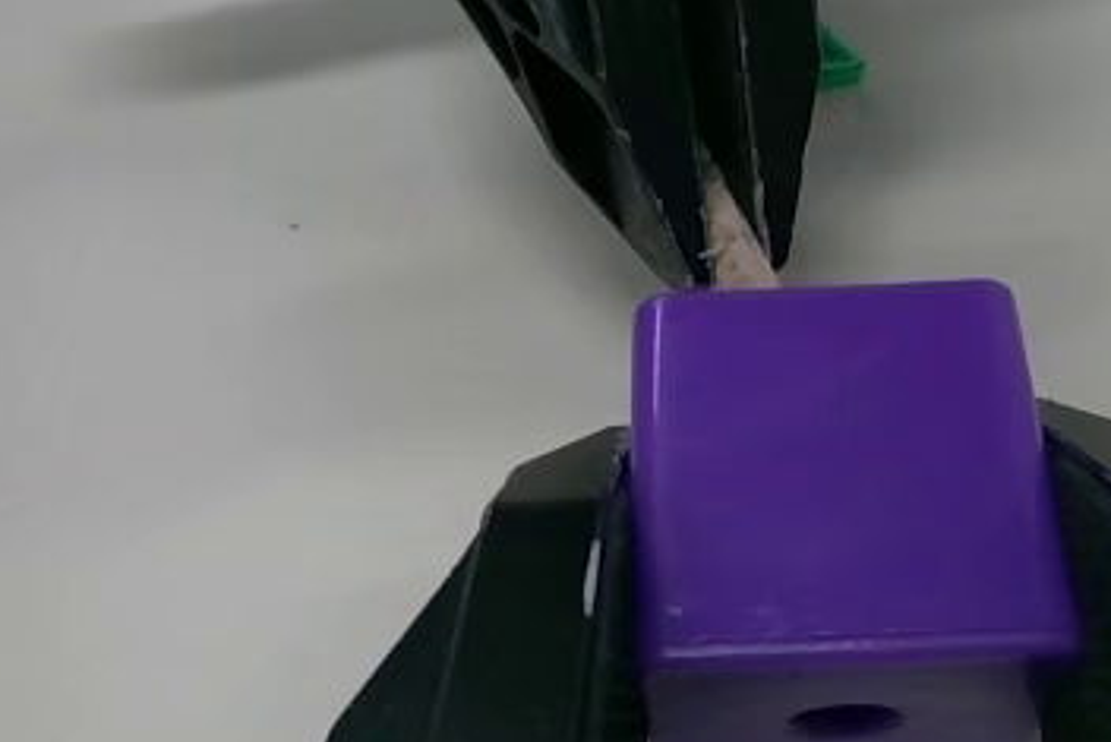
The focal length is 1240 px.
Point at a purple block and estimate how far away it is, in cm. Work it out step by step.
Location: (850, 557)
Edge pixels: (638, 542), (1051, 519)
Span in pixels = sqrt((1051 - 638)^2 + (542 - 519)^2) = 414 px
Real span ≈ 2.7 cm
Distance = focal length * real span / span in pixels = 1240 * 2.7 / 414 = 8.1 cm
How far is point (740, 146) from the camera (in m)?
0.110
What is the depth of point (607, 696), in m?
0.066
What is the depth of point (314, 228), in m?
0.140
